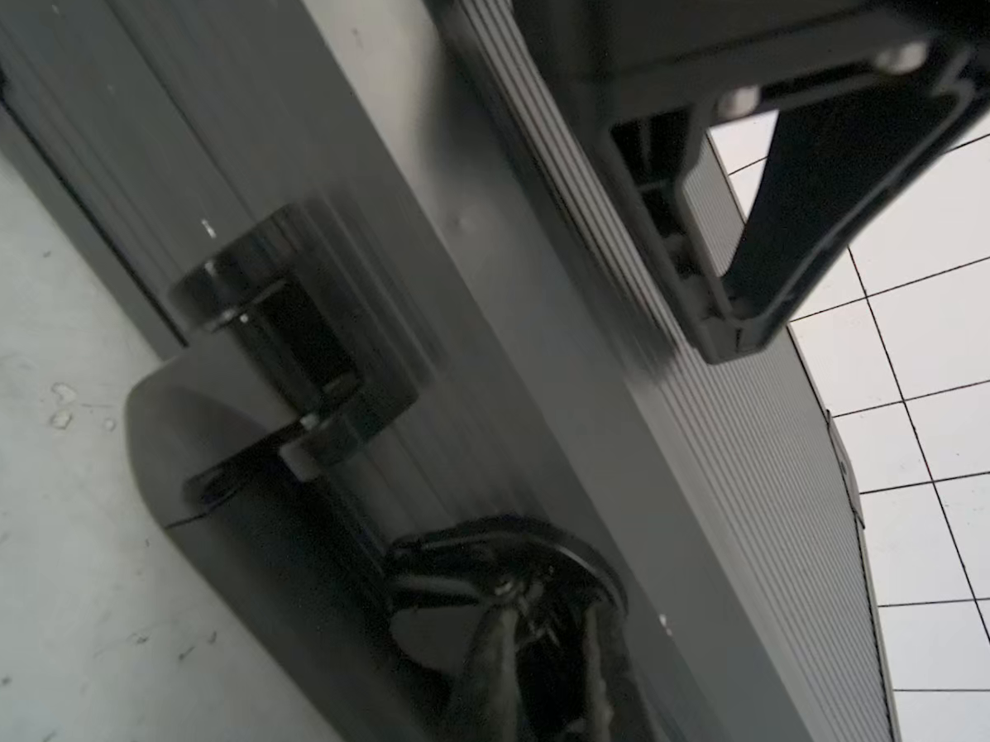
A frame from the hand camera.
My fingers reach the closed black wedge near [743, 338] once I move four centimetres to the right, three centimetres up and four centimetres forward.
From the end effector fingertips to the handle mount near [290, 335] it is six centimetres.
The range from the camera to the black latch near [504, 556] is ten centimetres.
Aiming the tool tip at the black latch near [504, 556] without moving forward requires one centimetre to the left and one centimetre up.
